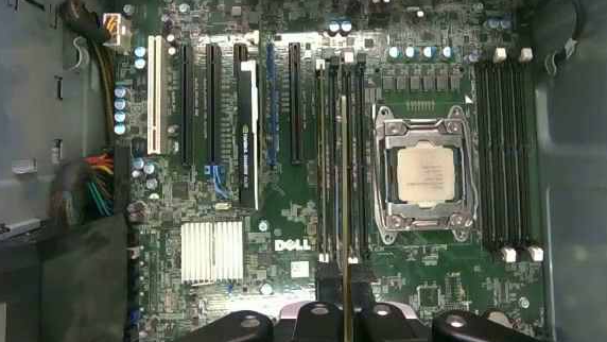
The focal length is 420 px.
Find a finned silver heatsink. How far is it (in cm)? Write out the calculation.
Position in the image: (212, 253)
Endpoints: (182, 253), (242, 251)
Span in the image = √((242 − 182)² + (253 − 251)²) = 60 px
True span ≈ 4.3 cm
Distance = focal length × true span ÷ span in the image = 420 × 4.3 ÷ 60 = 30.1 cm
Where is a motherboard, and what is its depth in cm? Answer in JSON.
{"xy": [255, 130], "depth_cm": 24.8}
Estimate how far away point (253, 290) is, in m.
0.31
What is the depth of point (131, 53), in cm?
31.5
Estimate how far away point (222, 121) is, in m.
0.32
